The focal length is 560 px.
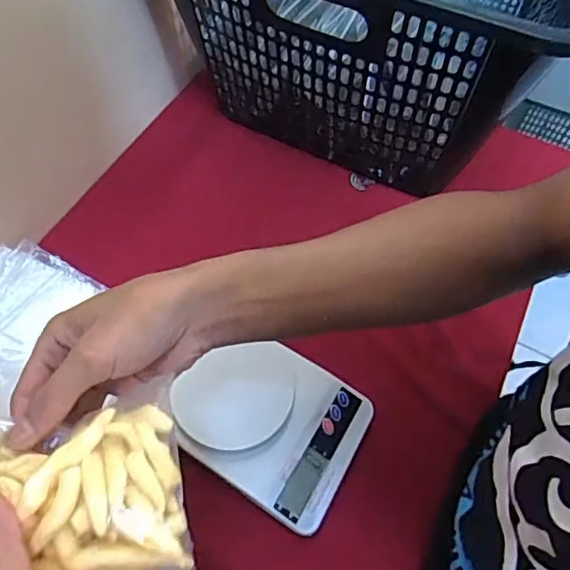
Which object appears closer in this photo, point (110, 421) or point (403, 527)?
point (110, 421)

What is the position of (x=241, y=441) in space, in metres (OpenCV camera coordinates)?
(-0.040, 0.133, 0.509)

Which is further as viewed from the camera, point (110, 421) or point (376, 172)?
point (376, 172)

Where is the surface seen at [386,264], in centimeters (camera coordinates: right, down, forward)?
(6.4, -1.5, 36.3)

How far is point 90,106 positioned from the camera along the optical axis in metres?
0.652

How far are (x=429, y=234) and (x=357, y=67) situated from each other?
0.662 feet

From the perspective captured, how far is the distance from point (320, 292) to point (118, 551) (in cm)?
17.2

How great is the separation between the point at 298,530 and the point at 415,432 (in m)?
0.136

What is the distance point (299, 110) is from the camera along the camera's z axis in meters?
0.603

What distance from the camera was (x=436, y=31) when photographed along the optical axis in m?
0.413

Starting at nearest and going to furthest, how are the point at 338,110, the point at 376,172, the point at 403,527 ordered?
the point at 403,527 < the point at 338,110 < the point at 376,172

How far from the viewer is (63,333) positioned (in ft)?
1.036

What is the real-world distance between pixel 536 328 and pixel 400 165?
0.215 meters

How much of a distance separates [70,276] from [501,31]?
42.5cm

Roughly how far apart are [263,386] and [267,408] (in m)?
0.019

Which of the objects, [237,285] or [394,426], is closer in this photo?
[237,285]

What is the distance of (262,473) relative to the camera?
1.654ft

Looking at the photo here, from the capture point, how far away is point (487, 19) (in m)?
0.377

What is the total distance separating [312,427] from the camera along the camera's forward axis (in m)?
0.526

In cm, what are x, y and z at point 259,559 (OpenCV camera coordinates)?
(-2.3, 21.7, 48.5)

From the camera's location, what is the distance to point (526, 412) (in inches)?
14.34

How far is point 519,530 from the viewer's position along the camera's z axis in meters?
0.327

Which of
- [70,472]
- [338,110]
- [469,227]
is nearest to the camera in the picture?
[70,472]
